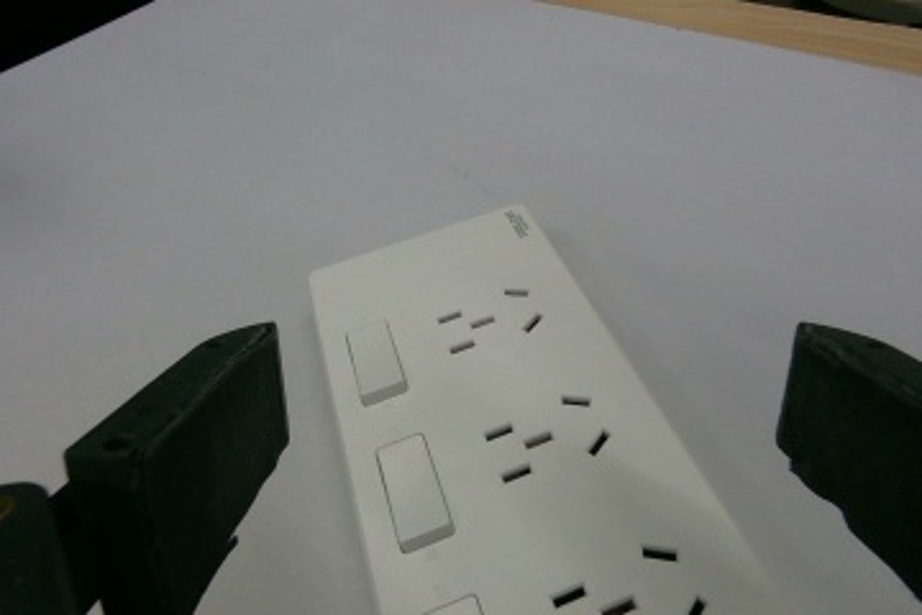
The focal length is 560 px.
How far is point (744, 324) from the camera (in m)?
0.19
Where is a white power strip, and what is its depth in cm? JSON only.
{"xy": [539, 508], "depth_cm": 13.7}
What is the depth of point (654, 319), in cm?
19.9
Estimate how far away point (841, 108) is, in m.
0.27
